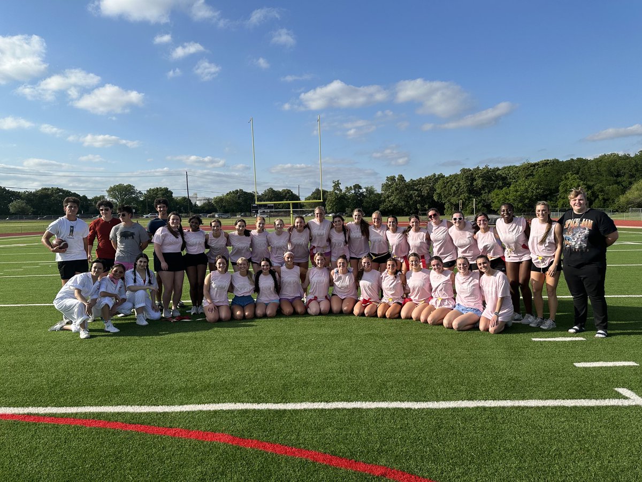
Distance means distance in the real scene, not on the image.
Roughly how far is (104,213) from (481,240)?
5.80 meters

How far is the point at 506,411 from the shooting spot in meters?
2.95

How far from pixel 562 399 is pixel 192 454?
2936mm

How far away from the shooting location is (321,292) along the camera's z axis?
6086 mm

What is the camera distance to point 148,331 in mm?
5297

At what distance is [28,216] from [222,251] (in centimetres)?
7309

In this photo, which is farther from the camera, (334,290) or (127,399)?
(334,290)

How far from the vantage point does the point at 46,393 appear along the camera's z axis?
133 inches

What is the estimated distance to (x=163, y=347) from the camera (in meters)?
4.58

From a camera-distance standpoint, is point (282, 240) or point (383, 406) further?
point (282, 240)

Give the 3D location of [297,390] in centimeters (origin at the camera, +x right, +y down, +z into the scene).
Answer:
(-21, 135, 337)

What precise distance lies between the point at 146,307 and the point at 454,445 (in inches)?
193

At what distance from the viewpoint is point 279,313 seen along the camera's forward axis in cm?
606

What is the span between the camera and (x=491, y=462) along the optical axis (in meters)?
2.36

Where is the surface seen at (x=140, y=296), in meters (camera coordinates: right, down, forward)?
(-2.81, 0.86, 5.82)

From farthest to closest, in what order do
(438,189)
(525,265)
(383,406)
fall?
(438,189)
(525,265)
(383,406)

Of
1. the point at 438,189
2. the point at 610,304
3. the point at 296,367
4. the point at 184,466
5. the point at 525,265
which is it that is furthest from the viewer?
the point at 438,189

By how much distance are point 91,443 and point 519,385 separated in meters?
3.49

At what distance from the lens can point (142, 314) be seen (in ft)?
18.8

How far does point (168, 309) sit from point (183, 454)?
12.7 ft

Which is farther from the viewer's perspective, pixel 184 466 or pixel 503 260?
pixel 503 260

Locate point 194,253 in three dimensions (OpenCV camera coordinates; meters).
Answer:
(-2.05, 0.20, 6.05)

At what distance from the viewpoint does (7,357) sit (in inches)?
169
